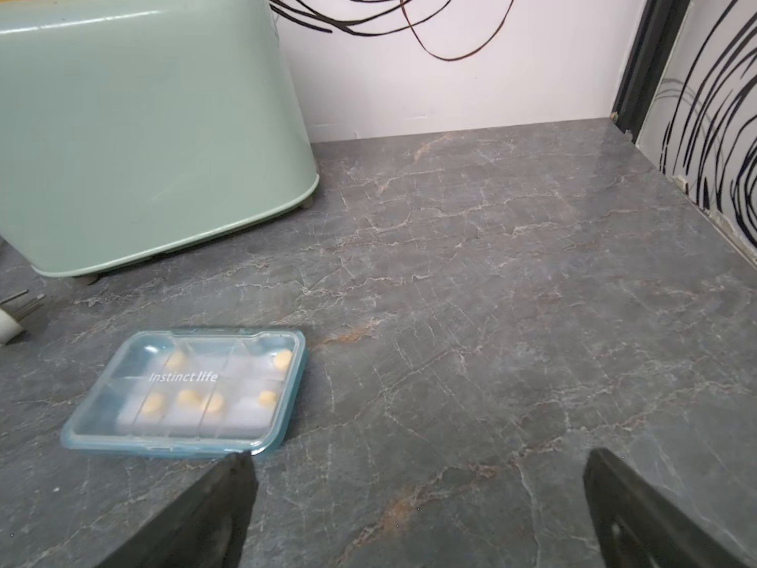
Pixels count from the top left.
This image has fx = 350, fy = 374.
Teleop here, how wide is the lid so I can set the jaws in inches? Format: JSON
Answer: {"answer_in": 2.6}
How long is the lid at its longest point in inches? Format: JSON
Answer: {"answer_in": 4.5}
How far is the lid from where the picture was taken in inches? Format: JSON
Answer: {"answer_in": 7.5}
